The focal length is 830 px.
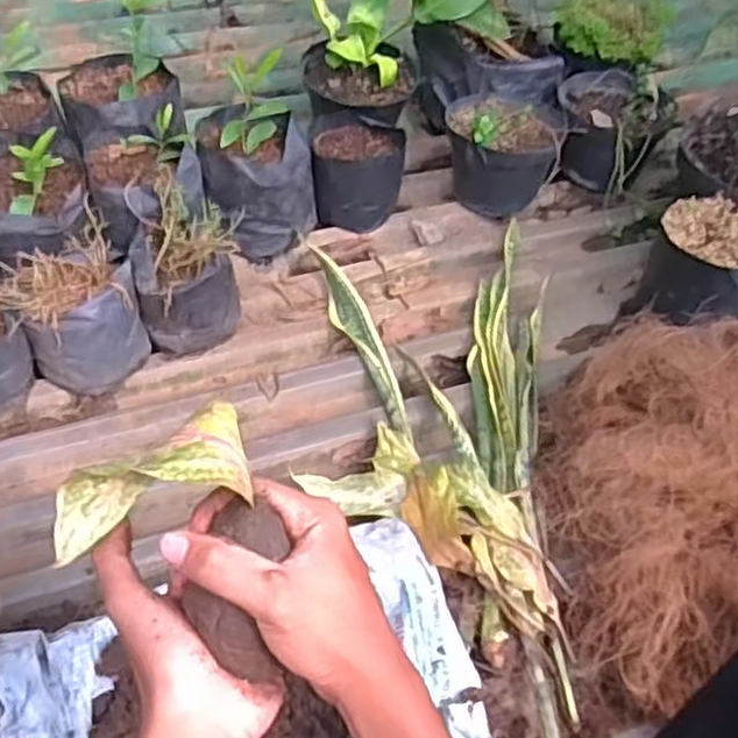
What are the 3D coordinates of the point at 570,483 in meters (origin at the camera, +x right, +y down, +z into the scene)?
(0.193, 0.110, 0.794)

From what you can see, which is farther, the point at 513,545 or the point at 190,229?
the point at 190,229

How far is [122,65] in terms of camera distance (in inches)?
43.85

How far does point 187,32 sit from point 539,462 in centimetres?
104.4

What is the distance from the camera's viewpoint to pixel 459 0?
3.636 ft

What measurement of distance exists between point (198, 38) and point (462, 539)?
108.5 cm

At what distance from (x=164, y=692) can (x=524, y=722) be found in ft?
1.467

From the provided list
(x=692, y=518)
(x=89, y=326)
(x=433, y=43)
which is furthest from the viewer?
(x=433, y=43)

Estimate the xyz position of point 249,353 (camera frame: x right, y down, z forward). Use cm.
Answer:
(-14.6, -1.9, 100.9)

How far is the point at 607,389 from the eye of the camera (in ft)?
2.740

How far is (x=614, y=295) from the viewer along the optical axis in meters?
1.092

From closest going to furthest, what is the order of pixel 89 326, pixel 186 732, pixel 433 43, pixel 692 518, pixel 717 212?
pixel 186 732, pixel 692 518, pixel 89 326, pixel 717 212, pixel 433 43

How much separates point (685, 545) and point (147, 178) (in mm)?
713

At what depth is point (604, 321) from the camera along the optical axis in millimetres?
1074

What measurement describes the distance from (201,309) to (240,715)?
0.611 m

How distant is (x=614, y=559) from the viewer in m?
0.738

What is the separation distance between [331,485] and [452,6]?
0.681m

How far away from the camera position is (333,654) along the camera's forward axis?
38.6cm

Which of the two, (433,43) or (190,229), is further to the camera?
(433,43)

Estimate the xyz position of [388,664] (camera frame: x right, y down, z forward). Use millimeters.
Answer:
(9, 140, 395)

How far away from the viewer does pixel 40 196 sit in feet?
3.172

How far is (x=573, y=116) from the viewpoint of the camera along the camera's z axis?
4.029ft

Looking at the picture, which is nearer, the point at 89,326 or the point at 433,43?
the point at 89,326
